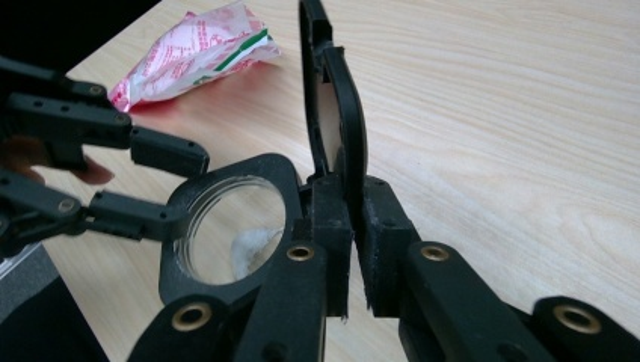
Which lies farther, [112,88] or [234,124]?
[112,88]

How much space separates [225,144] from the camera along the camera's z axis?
304 mm

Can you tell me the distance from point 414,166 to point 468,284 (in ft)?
0.621

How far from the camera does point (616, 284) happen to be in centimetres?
17.5

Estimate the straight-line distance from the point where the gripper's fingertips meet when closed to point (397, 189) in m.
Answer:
0.132

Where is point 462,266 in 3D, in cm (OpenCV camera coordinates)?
(2.9, 1.7, 6.6)

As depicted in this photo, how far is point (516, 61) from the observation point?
0.888ft

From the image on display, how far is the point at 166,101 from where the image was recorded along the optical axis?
36.4 cm

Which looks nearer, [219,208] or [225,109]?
[219,208]

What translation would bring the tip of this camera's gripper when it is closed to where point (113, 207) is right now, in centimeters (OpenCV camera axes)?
(-9.7, 0.5, 2.7)

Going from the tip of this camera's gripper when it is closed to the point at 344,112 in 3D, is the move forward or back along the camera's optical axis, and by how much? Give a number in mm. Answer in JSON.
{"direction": "back", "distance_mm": 33}

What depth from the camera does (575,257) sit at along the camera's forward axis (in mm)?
186

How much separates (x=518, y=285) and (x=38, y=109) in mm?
264

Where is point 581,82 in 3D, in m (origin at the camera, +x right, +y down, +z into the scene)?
(0.197, -0.074, 0.244)

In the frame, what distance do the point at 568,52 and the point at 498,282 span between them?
204 millimetres

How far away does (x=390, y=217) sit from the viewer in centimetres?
7.9

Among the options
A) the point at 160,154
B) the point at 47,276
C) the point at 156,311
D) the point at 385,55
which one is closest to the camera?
the point at 160,154

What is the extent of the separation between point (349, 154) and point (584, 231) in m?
0.188

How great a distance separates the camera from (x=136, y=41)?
1.492 feet

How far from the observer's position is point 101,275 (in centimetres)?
26.4

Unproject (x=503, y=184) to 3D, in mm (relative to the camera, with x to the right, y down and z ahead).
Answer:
(123, 3, 218)

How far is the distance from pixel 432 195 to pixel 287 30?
262mm

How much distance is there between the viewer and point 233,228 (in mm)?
254

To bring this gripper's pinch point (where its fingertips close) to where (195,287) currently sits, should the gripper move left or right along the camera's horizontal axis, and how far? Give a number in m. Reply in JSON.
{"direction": "left", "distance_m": 0.060}

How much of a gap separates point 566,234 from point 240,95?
29.4cm

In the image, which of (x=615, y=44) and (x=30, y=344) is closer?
(x=615, y=44)

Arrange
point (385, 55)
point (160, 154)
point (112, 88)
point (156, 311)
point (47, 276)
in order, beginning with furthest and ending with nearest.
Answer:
point (47, 276), point (112, 88), point (385, 55), point (156, 311), point (160, 154)
